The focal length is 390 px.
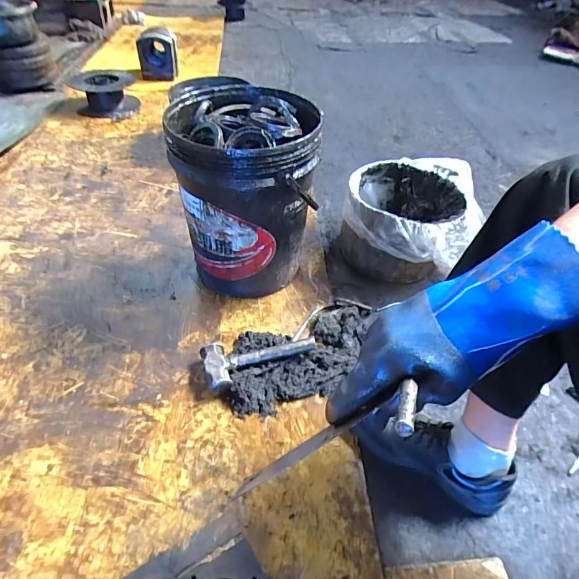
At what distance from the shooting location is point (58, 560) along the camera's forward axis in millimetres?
557

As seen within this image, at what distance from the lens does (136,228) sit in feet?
3.63

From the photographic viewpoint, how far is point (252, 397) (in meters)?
0.72

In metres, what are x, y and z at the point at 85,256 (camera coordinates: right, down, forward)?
(-0.533, -0.085, 1.012)

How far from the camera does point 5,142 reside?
1.44 meters

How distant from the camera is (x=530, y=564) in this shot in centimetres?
58.4

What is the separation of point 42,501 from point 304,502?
413 millimetres

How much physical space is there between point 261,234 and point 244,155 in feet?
0.58

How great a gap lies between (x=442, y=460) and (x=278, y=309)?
46.1 centimetres

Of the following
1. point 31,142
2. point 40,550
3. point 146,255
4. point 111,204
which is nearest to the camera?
point 40,550

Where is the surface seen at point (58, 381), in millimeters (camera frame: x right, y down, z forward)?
(-450, 180, 756)

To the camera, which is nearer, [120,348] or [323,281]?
[120,348]

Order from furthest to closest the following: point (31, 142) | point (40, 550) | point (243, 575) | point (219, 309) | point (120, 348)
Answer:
point (31, 142) → point (219, 309) → point (120, 348) → point (40, 550) → point (243, 575)

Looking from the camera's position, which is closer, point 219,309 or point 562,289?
point 562,289

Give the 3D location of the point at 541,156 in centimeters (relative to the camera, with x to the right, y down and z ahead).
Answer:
(114.1, -60.3, 175.4)

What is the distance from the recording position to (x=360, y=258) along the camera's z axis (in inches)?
39.63

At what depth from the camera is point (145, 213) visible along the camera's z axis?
1.16 m

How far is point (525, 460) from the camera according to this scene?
2.266ft

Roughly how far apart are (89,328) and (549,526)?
0.94 m

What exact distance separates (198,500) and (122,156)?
1.25 meters

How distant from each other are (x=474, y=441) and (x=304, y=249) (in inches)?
26.26

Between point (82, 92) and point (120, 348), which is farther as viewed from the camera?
point (82, 92)

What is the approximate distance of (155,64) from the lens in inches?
90.85
